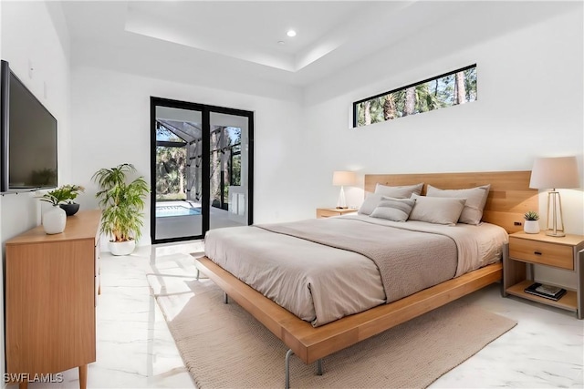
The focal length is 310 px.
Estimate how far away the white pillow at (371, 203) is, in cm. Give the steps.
Opposite edges: (375, 193), (364, 215)
Actual span ~ 31.5 cm
Span in pixels = sqrt((375 - 364)**2 + (215 - 193)**2) = 25 px
Distance from the camera = focal length * actual span / span in pixels = 310 * 31.5 / 25 = 390.6 cm
